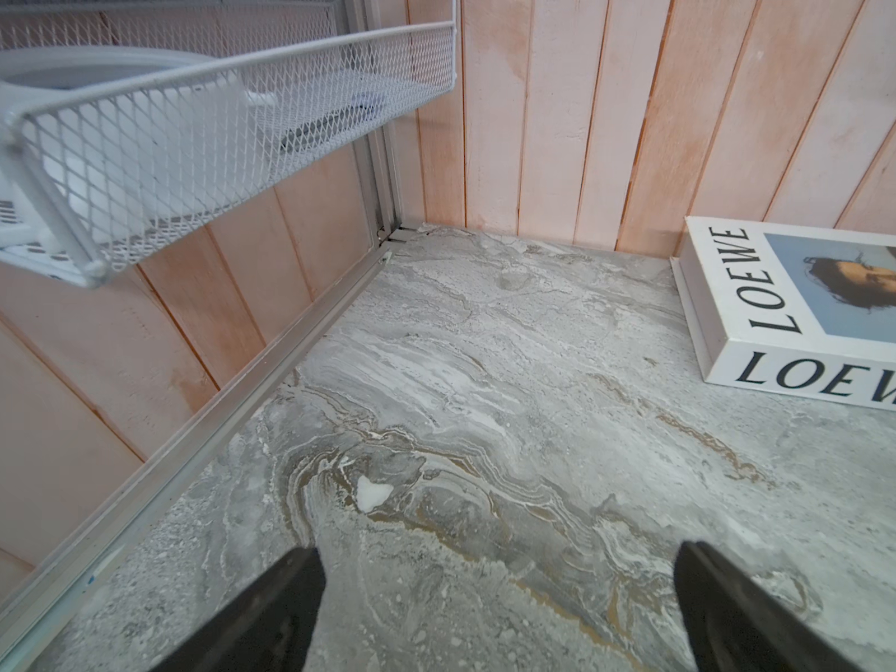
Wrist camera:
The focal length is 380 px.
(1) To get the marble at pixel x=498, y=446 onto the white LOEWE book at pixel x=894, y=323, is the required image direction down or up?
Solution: up
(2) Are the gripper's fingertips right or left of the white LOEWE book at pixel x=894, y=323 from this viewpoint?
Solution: left
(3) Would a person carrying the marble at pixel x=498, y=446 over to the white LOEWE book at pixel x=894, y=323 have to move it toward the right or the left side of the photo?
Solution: right
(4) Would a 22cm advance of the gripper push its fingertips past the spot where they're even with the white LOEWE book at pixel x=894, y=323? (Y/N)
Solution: Y
